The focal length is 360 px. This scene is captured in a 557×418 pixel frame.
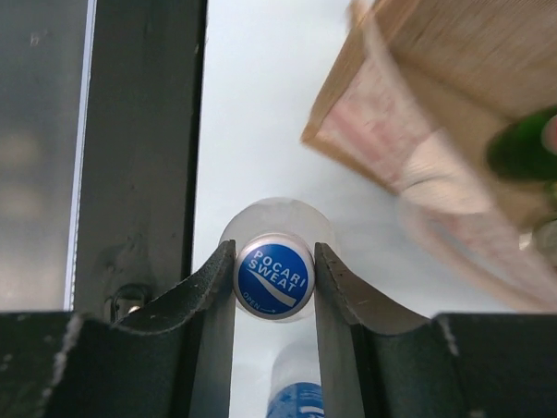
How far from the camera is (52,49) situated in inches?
15.92

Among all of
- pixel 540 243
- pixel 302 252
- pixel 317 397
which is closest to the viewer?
pixel 302 252

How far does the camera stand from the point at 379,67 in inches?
6.03

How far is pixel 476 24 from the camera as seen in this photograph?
31.2 cm

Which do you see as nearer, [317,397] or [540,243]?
[317,397]

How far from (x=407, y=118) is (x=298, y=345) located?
29.5 cm

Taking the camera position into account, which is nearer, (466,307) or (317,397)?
(317,397)

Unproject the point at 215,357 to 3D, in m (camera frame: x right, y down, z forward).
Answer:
(-0.016, 0.037, 0.091)

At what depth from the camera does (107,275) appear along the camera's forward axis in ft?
1.285

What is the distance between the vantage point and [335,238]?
1.275 feet

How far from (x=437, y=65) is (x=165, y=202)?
1.053ft

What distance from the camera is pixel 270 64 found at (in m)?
0.399

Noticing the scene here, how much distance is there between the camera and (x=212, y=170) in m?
0.396

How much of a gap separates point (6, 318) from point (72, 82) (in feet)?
1.470

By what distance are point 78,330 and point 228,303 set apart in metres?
0.080

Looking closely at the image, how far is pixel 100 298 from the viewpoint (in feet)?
1.283

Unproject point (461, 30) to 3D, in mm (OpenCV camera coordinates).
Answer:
(167, -162, 325)

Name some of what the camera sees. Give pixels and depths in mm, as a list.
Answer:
- blue cap [274,276]: 127 mm
